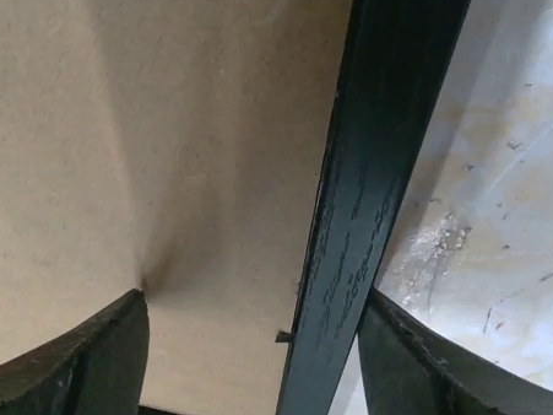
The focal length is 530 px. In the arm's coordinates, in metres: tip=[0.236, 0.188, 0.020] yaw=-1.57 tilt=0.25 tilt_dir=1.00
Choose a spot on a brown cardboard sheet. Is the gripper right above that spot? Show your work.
Brown cardboard sheet: pixel (38, 91)
Going straight down, the gripper lands at: (252, 292)
Offset right in the picture: about -0.048 m
Offset up in the picture: about 0.058 m
Picture right, in the arm's axes = (cos(yaw), sin(yaw)) = (cos(-1.57), sin(-1.57)) = (0.001, -1.000)
Picture up, in the arm's axes = (-sin(yaw), cos(yaw)) = (1.000, 0.001)
Move = offset right * picture right + offset up * picture up = -0.048 * (0.001, -1.000) + 0.058 * (1.000, 0.001) = (0.058, 0.048) m
Target = tip + move = (0.236, 0.188) + (0.058, 0.048) = (0.294, 0.236) m
Distance to move = sqrt(0.058^2 + 0.048^2) = 0.075 m
Lined up (within 0.02 m)? 0.075 >= 0.02, so no
